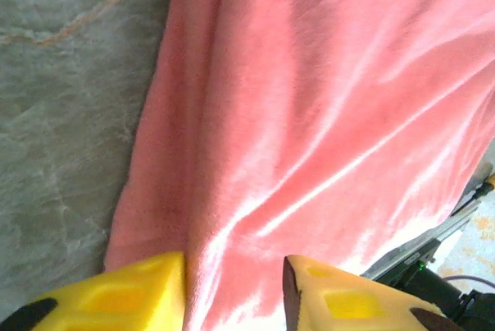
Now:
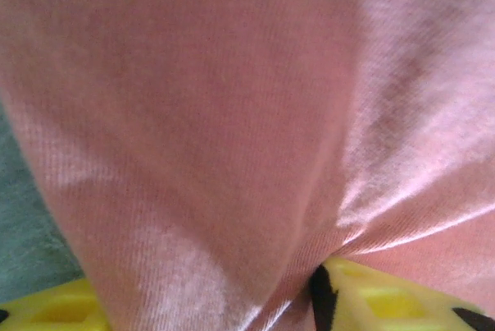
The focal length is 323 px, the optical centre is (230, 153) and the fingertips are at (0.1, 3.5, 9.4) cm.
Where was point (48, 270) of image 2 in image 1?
[113, 162]
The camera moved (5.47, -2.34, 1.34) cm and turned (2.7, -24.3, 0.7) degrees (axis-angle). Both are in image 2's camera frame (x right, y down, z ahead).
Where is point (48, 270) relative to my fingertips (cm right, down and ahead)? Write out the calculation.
Same point in image 1: (113, 162)
Lens distortion: small
With the camera's turn undone = (113, 162) rotated by (-2.7, 24.3, -0.7) degrees = (255, 177)
Disparity in x = 255 - 48 = 207 px
Pixels from centre = 255 - 230 = 25 px
Depth = (focal length * move right - pixels from centre * move ahead) / disparity = (323 * 5.47 - 25 * 1.34) / 207 = (1766.81 - 33.5) / 207 = 1733.31 / 207 = 8.4 cm
Right of the camera = (x - centre x) * depth / focal length = (48 - 230) * 8.4 / 323 = -4.7 cm
Down from the camera = (y - centre y) * depth / focal length = (270 - 153) * 8.4 / 323 = 3.0 cm
From the fingertips = (right, down, depth) - fingertips = (-4.7, 3.0, 8.4) - (0.1, 3.5, 9.4) = (-4.8, -0.5, -1.0) cm
Between the fingers? maybe
